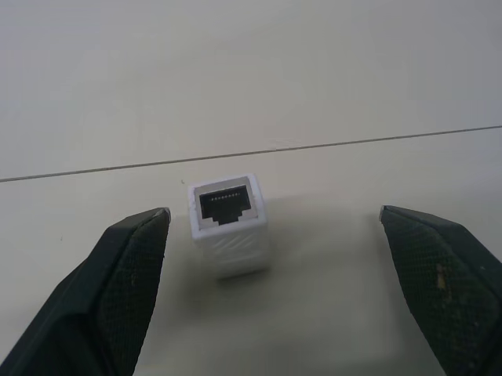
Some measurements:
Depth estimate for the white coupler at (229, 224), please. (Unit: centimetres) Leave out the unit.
8.7
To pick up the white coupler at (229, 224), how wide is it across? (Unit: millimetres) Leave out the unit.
21
